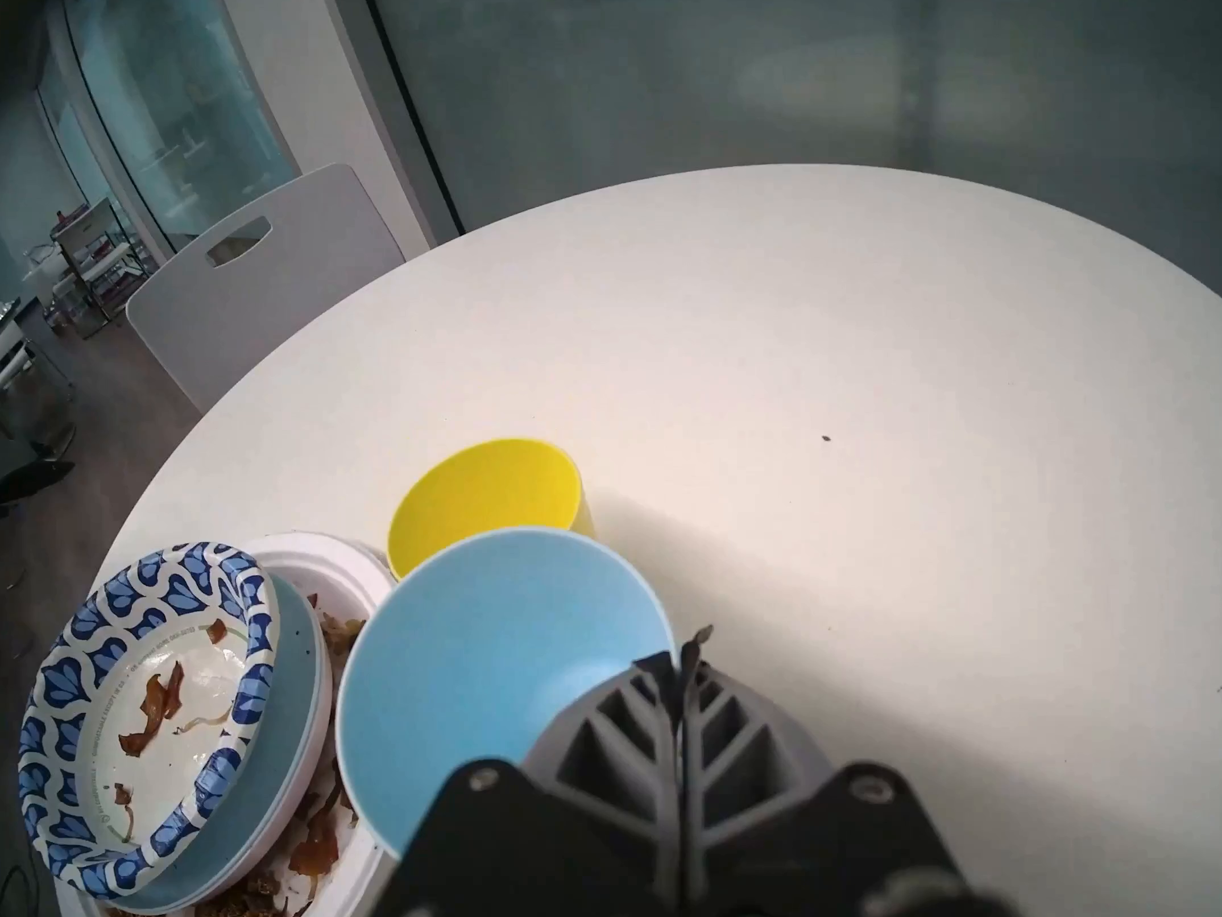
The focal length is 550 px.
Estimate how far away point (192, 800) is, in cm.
16.9
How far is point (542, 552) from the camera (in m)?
0.16
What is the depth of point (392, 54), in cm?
84.3
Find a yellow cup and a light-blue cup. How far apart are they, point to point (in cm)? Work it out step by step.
Yellow cup: pixel (492, 484), depth ~ 22.9 cm
Light-blue cup: pixel (513, 622), depth ~ 16.7 cm
Gap in the image plane ~ 5.3 cm
Depth gap = 22.9 - 16.7 = 6.2 cm
Distance = sqrt(gap in the image plane**2 + depth gap**2) = sqrt(5.3**2 + 6.2**2) = 8.2 cm
